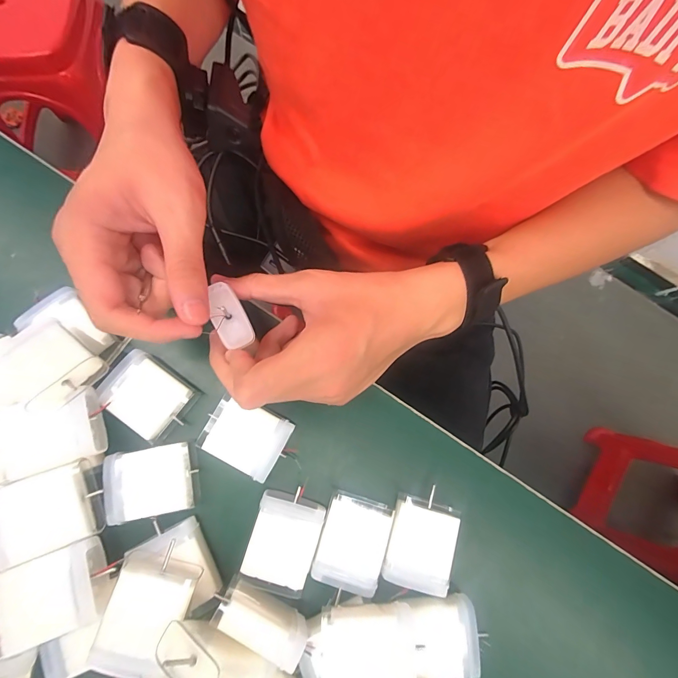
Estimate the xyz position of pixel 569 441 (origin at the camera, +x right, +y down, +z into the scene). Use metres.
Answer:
(0.657, 0.291, 0.998)

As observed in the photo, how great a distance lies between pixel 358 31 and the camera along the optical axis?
0.670 ft

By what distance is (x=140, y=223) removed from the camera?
0.623 feet

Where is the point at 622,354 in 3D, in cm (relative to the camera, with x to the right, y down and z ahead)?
(85.7, 4.6, 105.8)

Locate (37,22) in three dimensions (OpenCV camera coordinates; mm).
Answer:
(-565, -592, 656)

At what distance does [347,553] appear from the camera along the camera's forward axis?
0.218 m

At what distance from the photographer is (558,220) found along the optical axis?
0.860 feet

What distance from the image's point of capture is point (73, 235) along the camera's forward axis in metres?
0.173

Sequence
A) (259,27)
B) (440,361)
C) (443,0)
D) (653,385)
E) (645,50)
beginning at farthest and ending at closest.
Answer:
1. (653,385)
2. (440,361)
3. (259,27)
4. (443,0)
5. (645,50)

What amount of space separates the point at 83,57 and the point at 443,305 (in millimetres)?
908

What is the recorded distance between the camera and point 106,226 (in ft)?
0.585

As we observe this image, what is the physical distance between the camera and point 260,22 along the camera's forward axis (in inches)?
9.99

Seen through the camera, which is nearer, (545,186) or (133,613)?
(133,613)

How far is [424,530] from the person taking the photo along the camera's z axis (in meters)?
0.225

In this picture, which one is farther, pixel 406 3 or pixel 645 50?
pixel 406 3

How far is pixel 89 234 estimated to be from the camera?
17.4cm

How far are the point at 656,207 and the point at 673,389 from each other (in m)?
1.103

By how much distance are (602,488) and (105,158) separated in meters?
1.108

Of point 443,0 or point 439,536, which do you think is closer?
point 443,0

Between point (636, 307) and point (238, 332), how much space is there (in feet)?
4.263

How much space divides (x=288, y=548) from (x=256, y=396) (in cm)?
10.9

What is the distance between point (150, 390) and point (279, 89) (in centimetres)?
26.9

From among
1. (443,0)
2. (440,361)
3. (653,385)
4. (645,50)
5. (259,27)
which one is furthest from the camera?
(653,385)
